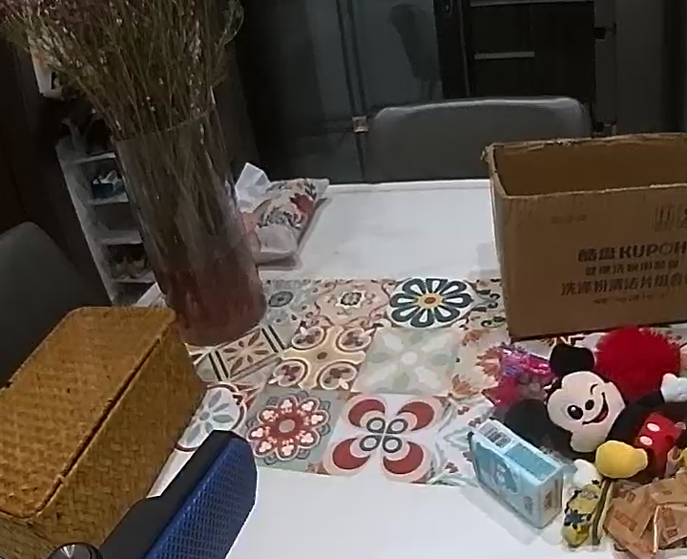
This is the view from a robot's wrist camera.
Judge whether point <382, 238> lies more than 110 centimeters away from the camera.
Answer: No
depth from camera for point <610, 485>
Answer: About 36.4 centimeters
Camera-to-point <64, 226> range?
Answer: About 203.9 centimeters
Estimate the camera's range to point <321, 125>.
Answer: About 201.9 centimeters
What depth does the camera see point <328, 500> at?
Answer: About 44.4 centimeters
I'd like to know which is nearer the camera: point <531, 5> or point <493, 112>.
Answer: Point <493, 112>
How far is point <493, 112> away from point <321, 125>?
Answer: About 118.8 centimeters
